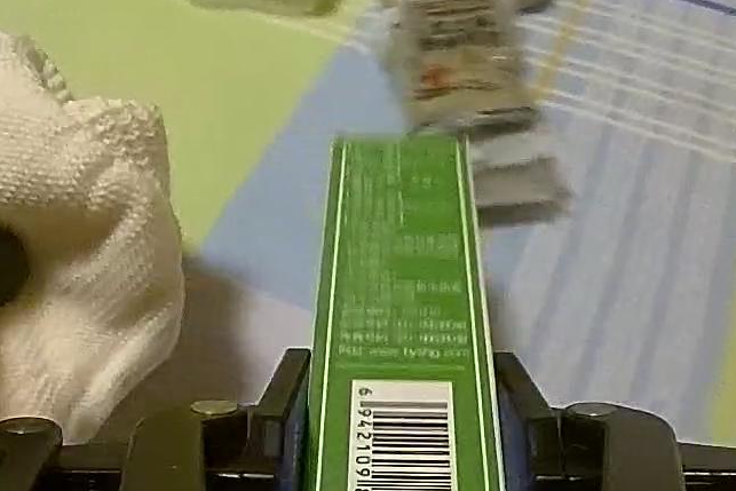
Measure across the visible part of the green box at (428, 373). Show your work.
Actual size ≈ 2.7 cm
Opposite edges: (309, 373), (495, 373)
Size in the image = 495 − 309 = 186 px
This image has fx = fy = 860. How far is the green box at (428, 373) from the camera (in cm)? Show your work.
Distance = focal length × actual size / size in the image = 860 × 2.7 / 186 = 12.5 cm
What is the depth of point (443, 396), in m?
0.118
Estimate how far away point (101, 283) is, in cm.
16.5
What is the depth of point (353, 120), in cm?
27.0
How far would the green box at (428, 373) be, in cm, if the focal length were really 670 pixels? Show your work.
Distance = focal length × actual size / size in the image = 670 × 2.7 / 186 = 9.7 cm
